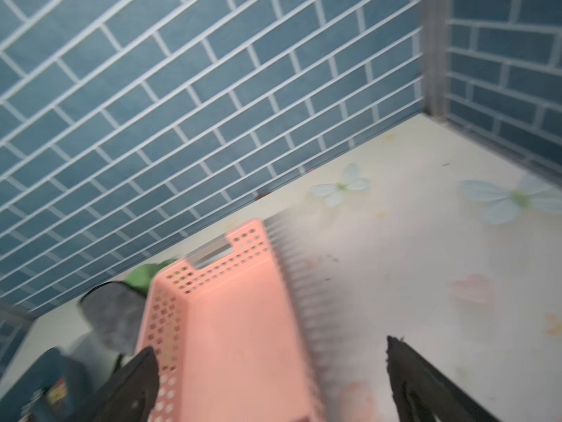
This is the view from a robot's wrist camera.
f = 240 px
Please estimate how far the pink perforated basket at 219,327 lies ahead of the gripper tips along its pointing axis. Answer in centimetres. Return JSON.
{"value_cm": 20.8}
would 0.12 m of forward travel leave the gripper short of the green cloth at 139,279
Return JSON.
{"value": true}
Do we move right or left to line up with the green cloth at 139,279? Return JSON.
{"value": "left"}
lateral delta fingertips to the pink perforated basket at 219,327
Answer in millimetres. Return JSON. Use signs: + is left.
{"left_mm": 82}
